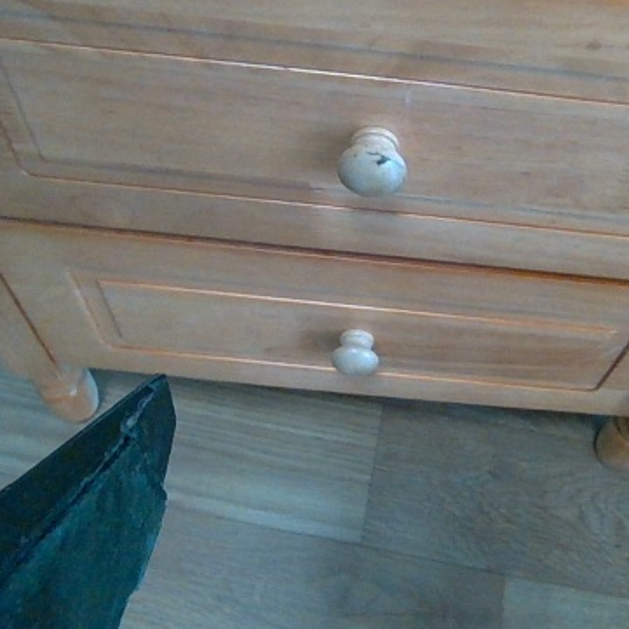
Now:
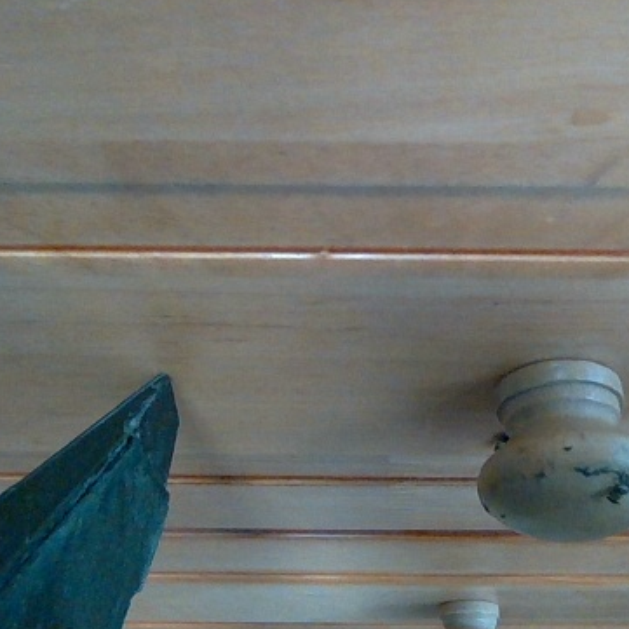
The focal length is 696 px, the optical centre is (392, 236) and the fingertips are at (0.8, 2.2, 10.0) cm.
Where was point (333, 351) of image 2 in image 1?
[289, 114]
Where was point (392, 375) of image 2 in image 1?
[311, 129]
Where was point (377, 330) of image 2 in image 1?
[305, 104]
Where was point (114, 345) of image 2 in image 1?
[208, 104]
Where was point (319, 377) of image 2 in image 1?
[284, 127]
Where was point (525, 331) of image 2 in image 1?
[358, 110]
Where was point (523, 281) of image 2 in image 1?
[354, 86]
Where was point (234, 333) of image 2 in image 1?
[253, 101]
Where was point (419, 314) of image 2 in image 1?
[320, 98]
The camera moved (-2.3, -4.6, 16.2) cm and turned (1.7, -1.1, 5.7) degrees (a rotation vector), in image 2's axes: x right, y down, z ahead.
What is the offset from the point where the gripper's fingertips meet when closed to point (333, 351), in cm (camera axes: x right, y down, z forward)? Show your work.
Same point in image 1: (289, 114)
Lens distortion: small
With the camera's turn undone = (289, 114) rotated by (-1.7, 1.1, -5.7) degrees = (293, 146)
Parallax in y = 146 - 351 = -205 px
Pixels from centre = 146 - 236 = -90 px
Depth = (focal length * move down - pixels from centre * move ahead) / parallax = (696 * (-4.6) - (-90) * 16.2) / (-205) = (-3201.6 - (-1458)) / (-205) = -1743.6 / (-205) = 8.5 cm
Right of the camera = (x - centre x) * depth / focal length = (333 - 392) * 8.5 / 696 = -0.7 cm
Down from the camera = (y - centre y) * depth / focal length = (351 - 236) * 8.5 / 696 = 1.4 cm
From the fingertips = (right, down, depth) - fingertips = (-0.7, 1.4, 8.5) - (0.8, 2.2, 10.0) = (-1.5, -0.8, -1.5) cm
Between the fingers? maybe
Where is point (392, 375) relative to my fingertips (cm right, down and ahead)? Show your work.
Same point in image 1: (311, 129)
Lens distortion: small
With the camera's turn undone = (311, 129) rotated by (-1.7, 1.1, -5.7) degrees = (316, 158)
Parallax in y = 158 - 375 = -217 px
Pixels from centre = 158 - 236 = -78 px
Depth = (focal length * move down - pixels from centre * move ahead) / parallax = (696 * (-4.6) - (-78) * 16.2) / (-217) = (-3201.6 - (-1263.6)) / (-217) = -1938 / (-217) = 8.9 cm
Right of the camera = (x - centre x) * depth / focal length = (392 - 392) * 8.9 / 696 = 0.0 cm
Down from the camera = (y - centre y) * depth / focal length = (375 - 236) * 8.9 / 696 = 1.8 cm
From the fingertips = (right, down, depth) - fingertips = (0.0, 1.8, 8.9) - (0.8, 2.2, 10.0) = (-0.8, -0.4, -1.1) cm
Between the fingers? yes
